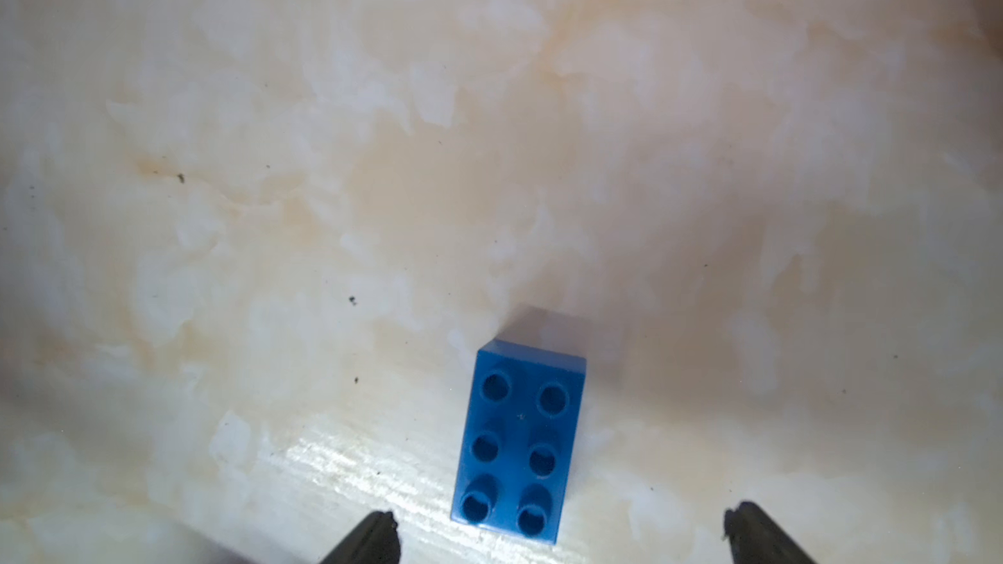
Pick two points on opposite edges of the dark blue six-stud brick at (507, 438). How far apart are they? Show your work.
True size ≈ 3.3 cm
Endpoints: (464, 431), (572, 449)
Size in pixels = √((572 - 464)² + (449 - 431)²) = 109 px
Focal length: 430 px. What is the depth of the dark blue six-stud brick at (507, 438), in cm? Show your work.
Distance from the camera = focal length × true size / size in pixels = 430 × 3.3 / 109 = 13.0 cm
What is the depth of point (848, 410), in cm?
14.0
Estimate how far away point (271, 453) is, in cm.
15.4
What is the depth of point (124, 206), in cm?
15.7
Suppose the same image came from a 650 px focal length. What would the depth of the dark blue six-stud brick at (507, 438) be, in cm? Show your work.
Distance from the camera = focal length × true size / size in pixels = 650 × 3.3 / 109 = 19.7 cm
